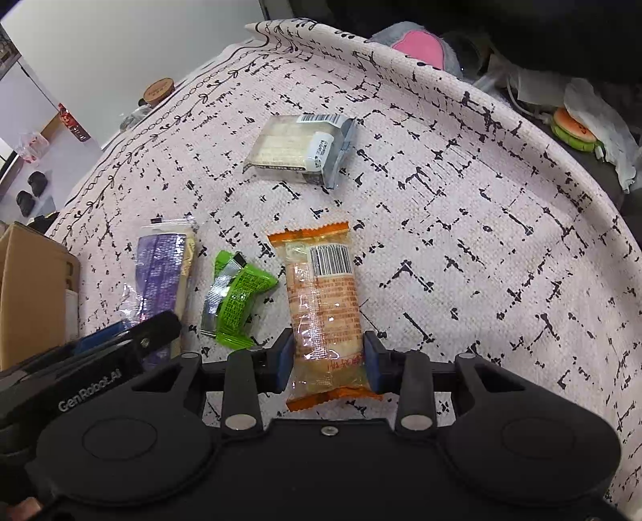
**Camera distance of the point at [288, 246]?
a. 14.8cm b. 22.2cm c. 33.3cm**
a

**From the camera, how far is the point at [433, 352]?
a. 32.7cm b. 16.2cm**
b

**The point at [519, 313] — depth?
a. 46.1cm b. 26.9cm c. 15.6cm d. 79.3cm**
c

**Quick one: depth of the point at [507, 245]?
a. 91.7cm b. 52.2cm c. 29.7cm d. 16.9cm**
d

